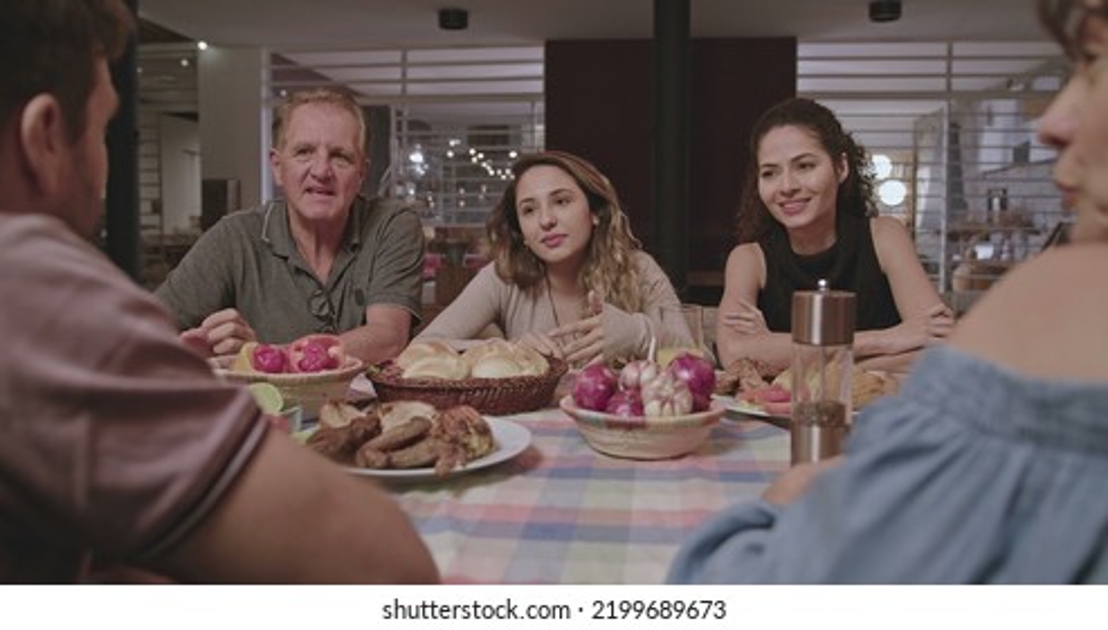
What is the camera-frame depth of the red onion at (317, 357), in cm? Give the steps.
Opposite edges: (295, 362), (340, 362)
Actual size parallel to the image plane ≈ 4.9 cm
Size in pixels = 340 − 295 = 45 px
Focal length ≈ 890 px
Depth = focal length × actual size ÷ size in pixels = 890 × 4.9 ÷ 45 = 96.9 cm
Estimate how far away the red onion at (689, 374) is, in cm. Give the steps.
Opposite edges: (675, 356), (713, 392)
Actual size parallel to the image plane ≈ 5.1 cm
Size in pixels = √((713 − 675)² + (392 − 356)²) = 52 px
Depth = focal length × actual size ÷ size in pixels = 890 × 5.1 ÷ 52 = 87.3 cm
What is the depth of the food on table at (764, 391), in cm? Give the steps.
Opposite edges: (720, 382), (903, 377)
Actual size parallel to the image plane ≈ 20.4 cm
Size in pixels = √((903 − 720)² + (382 − 377)²) = 183 px
Depth = focal length × actual size ÷ size in pixels = 890 × 20.4 ÷ 183 = 99.2 cm
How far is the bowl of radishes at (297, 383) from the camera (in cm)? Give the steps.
Opposite edges: (213, 365), (351, 383)
Actual size parallel to the image plane ≈ 15.3 cm
Size in pixels = √((351 − 213)² + (383 − 365)²) = 139 px
Depth = focal length × actual size ÷ size in pixels = 890 × 15.3 ÷ 139 = 98.0 cm
